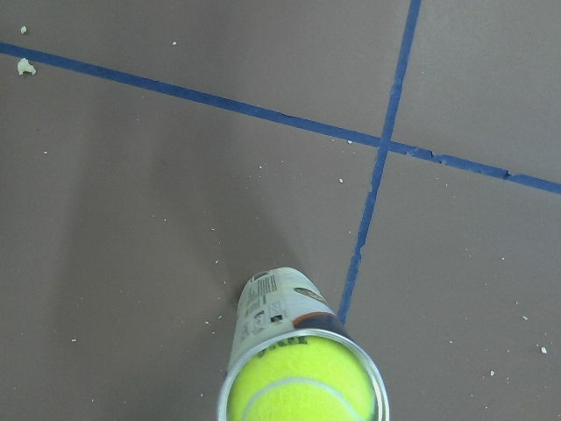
Looking at this photo, what's the depth of the point at (x=107, y=131)? Reply in plain English.
Answer: By my estimate, the point at (x=107, y=131) is 37.9 cm from the camera.
How far apart, point to point, are the point at (x=213, y=381) and the point at (x=312, y=246)? Reply in plain English.
Answer: The segment joining the point at (x=213, y=381) and the point at (x=312, y=246) has a length of 16.1 cm.
Could you work out the distance between the point at (x=251, y=39) and the point at (x=379, y=324)? Reply in plain English.
Answer: Straight-line distance, the point at (x=251, y=39) to the point at (x=379, y=324): 30.0 cm.
camera to the point at (x=312, y=246) distance pls
Reply in plain English.
Answer: The point at (x=312, y=246) sits 39.3 cm from the camera.
Under 20 cm from the camera, the point at (x=379, y=324)?
Answer: no
Estimate the camera's range to the point at (x=213, y=381). Reply in plain English.
Answer: The point at (x=213, y=381) has a depth from the camera of 39.1 cm.
Find the depth of the point at (x=251, y=39). Reply in plain English.
Answer: The distance from the camera to the point at (x=251, y=39) is 38.5 cm.
How far from the camera would you say the point at (x=18, y=272) is? Reply in plain English.
Answer: The distance from the camera to the point at (x=18, y=272) is 37.7 cm.
